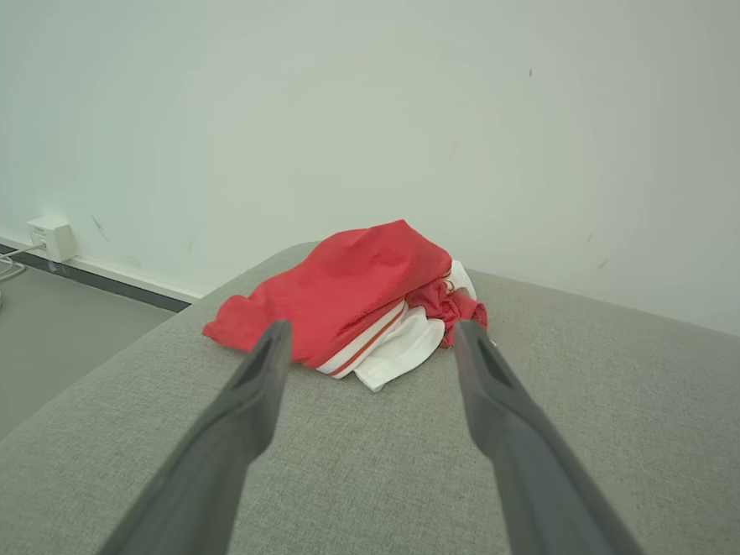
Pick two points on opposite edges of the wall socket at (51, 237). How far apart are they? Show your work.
Actual size ≈ 10.6 cm
Edge pixels: (45, 217), (60, 261)
Apparent size = √((60 − 45)² + (261 − 217)²) = 46 px
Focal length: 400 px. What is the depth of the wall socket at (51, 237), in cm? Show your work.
Distance from the camera = focal length × actual size / apparent size = 400 × 10.6 / 46 = 92.2 cm
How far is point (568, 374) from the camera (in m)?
0.335
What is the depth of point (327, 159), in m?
0.650
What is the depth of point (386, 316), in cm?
32.1
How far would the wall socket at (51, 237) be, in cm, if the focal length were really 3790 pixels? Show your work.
Distance from the camera = focal length × actual size / apparent size = 3790 × 10.6 / 46 = 873.3 cm
